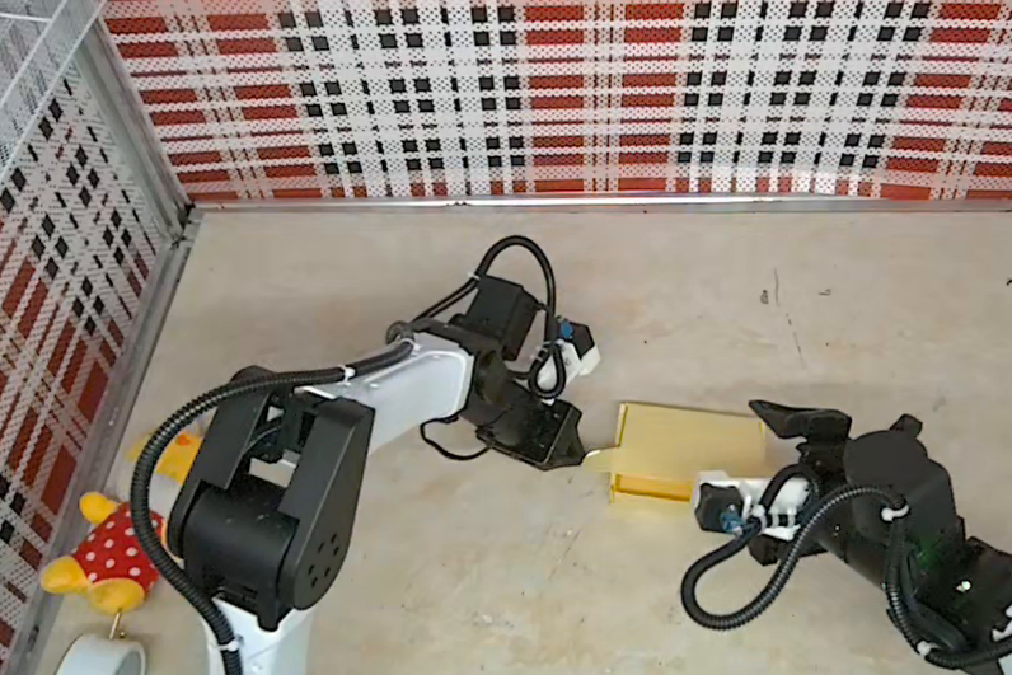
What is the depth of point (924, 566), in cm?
63.9
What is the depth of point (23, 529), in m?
0.945
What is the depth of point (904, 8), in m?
1.063
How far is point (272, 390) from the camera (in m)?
0.569
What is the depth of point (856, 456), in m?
0.655
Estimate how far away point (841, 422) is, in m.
0.774
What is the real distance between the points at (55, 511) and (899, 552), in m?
0.880
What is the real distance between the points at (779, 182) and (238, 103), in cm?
71.1
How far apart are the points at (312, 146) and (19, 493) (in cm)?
52.9
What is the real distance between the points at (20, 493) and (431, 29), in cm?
65.8
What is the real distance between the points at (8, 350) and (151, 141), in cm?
35.4
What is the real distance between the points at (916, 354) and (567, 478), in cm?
43.6
